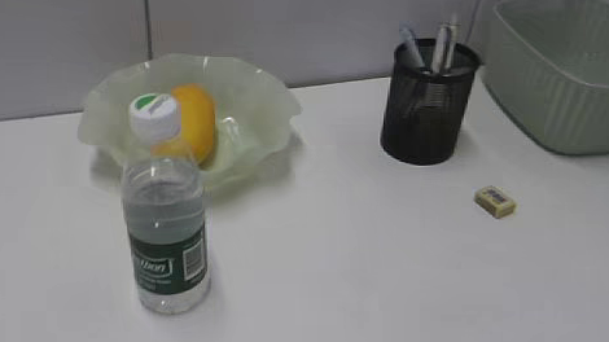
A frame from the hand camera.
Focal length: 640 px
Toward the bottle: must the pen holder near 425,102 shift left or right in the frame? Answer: Left.
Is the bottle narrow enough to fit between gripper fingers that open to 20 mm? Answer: No.
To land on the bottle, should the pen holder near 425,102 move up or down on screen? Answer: Down.
